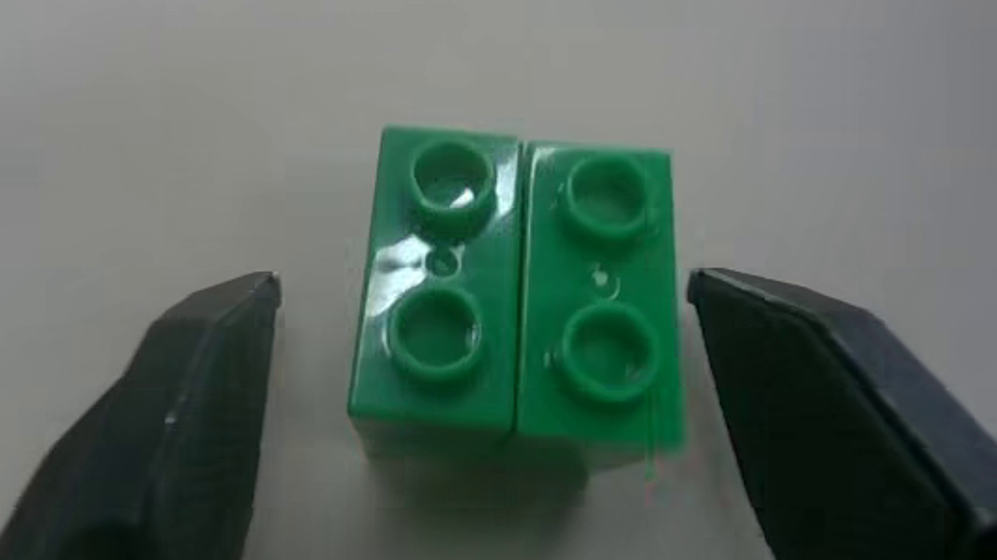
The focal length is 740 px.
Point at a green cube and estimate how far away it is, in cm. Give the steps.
Pixel: (435, 351)
Edges: (363, 289), (517, 297)
Apparent size = √((517 - 363)² + (297 - 289)²) = 154 px
Real size ≈ 1.7 cm
Distance from the camera = focal length × real size / apparent size = 740 × 1.7 / 154 = 8.2 cm
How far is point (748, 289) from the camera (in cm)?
8.9
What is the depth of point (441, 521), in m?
0.095
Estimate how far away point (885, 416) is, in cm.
6.3
